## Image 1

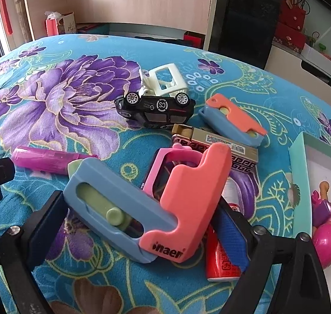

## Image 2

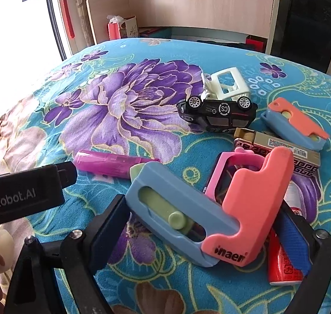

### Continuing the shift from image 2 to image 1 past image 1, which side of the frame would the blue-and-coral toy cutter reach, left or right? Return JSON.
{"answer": "left"}

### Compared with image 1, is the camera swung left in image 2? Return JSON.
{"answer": "yes"}

